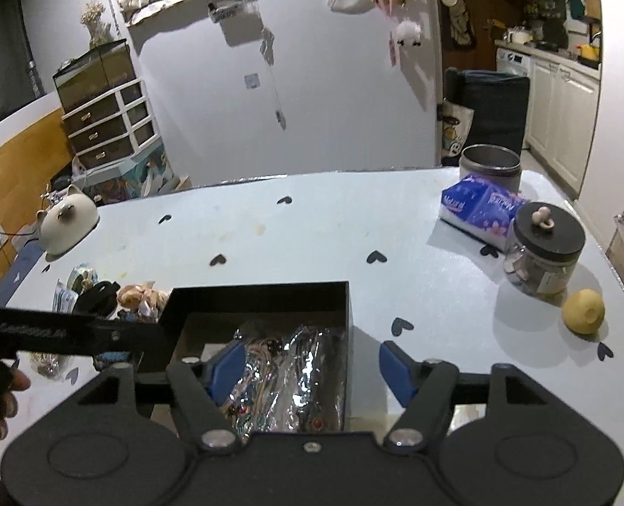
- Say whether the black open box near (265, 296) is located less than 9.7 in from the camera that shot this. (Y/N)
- N
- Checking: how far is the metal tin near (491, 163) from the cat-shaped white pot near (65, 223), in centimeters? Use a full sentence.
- The direct distance between the metal tin near (491, 163) and the cat-shaped white pot near (65, 223) works out to 89 cm.
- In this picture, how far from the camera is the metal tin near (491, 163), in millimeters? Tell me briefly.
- The depth of the metal tin near (491, 163) is 471 mm.
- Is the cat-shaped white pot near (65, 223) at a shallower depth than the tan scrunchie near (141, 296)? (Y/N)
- N
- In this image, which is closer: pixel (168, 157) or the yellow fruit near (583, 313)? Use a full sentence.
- Pixel (168, 157) and the yellow fruit near (583, 313) differ in depth, and the closer of them is the yellow fruit near (583, 313).
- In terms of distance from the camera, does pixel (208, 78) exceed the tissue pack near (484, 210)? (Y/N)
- Y
